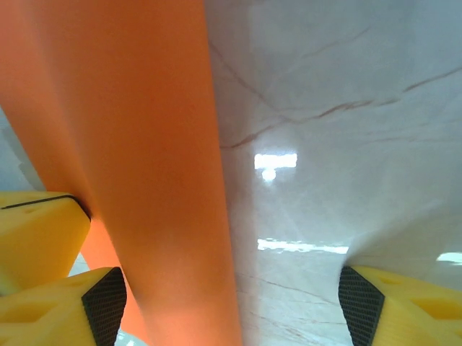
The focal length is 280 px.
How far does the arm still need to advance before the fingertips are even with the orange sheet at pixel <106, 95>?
0.5 cm.
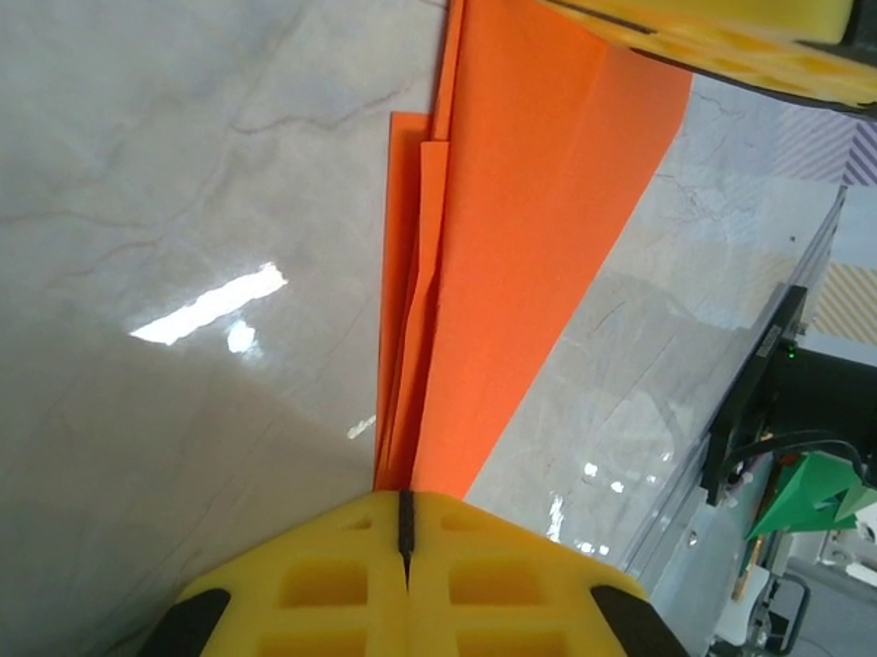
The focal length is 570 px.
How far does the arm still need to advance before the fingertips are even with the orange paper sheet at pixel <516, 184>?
2.6 cm.
